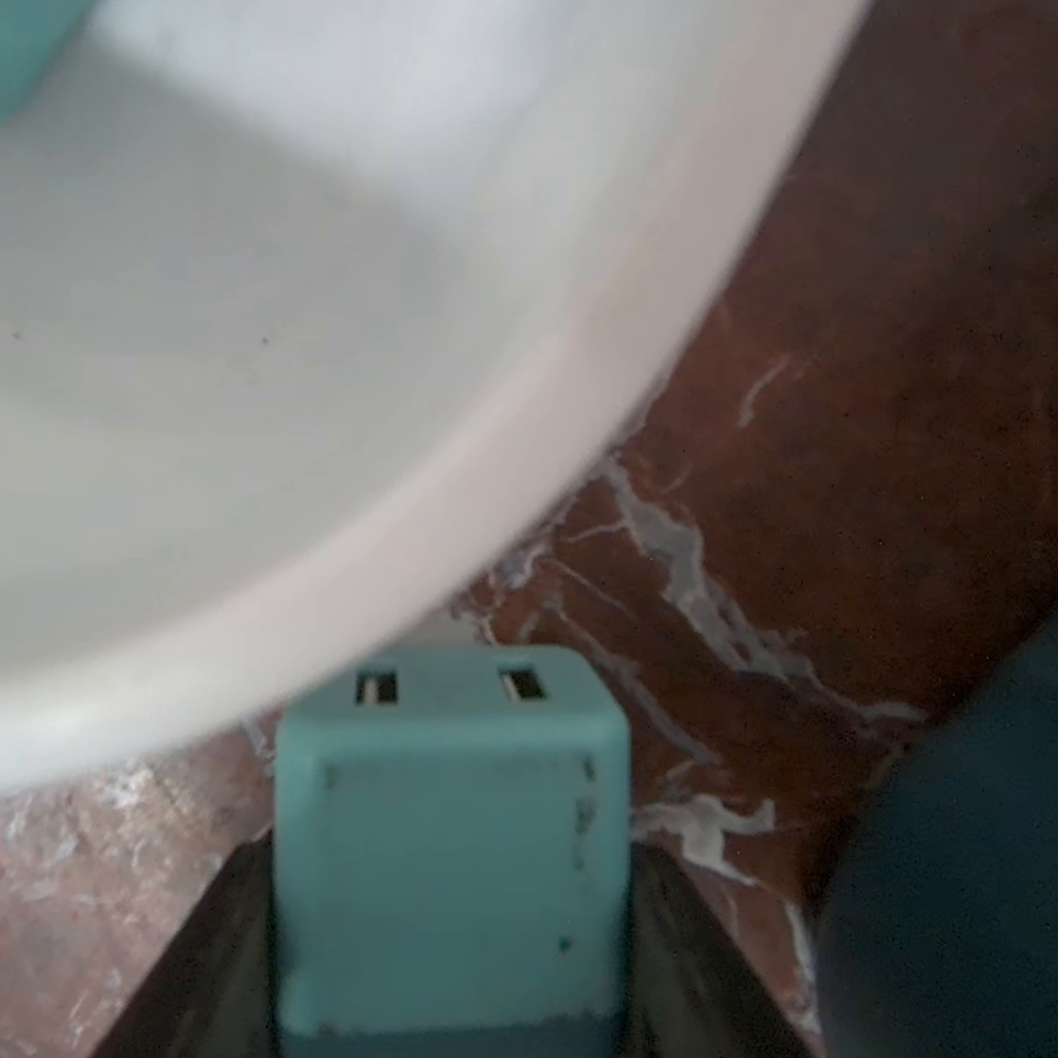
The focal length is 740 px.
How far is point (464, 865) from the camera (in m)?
0.081
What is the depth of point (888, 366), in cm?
10.7
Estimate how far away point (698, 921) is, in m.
0.078
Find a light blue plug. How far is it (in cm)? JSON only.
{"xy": [450, 844], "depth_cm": 8.1}
